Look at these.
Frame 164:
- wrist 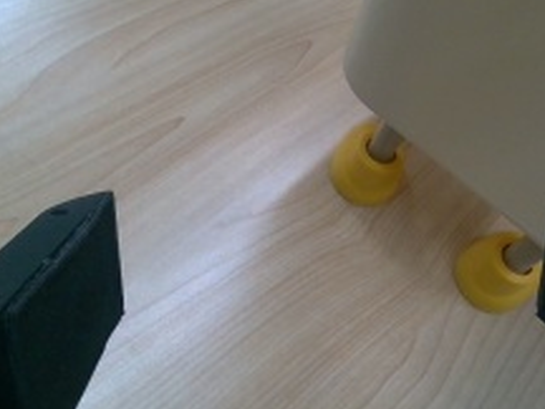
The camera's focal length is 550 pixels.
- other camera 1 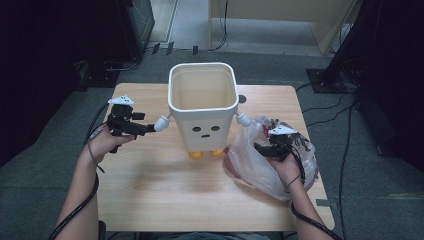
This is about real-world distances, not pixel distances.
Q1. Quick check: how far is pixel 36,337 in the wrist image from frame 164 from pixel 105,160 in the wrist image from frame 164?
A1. 196 mm

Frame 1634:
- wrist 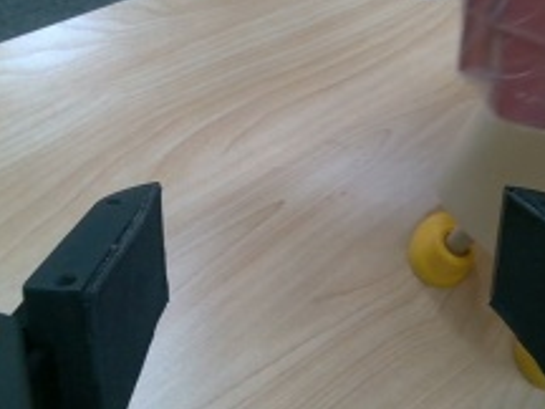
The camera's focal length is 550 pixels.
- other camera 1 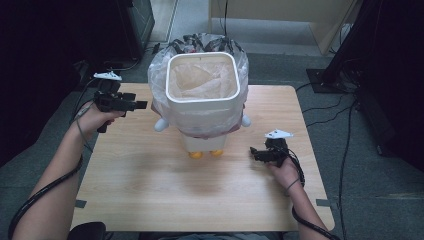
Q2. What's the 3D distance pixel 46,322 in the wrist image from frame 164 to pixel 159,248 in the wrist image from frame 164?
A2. Around 169 mm, point to point.

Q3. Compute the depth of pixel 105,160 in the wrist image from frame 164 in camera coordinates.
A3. The camera is 257 mm from pixel 105,160 in the wrist image from frame 164.

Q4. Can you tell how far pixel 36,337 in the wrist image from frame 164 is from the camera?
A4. Maybe 71 mm.

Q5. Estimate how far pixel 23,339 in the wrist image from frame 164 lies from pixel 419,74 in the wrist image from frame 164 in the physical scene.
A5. Around 155 mm.

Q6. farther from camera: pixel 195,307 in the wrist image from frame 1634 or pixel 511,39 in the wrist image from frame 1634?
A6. Pixel 195,307 in the wrist image from frame 1634 is the more distant one.

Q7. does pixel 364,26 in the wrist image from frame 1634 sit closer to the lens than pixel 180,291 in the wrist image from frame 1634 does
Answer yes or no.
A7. no

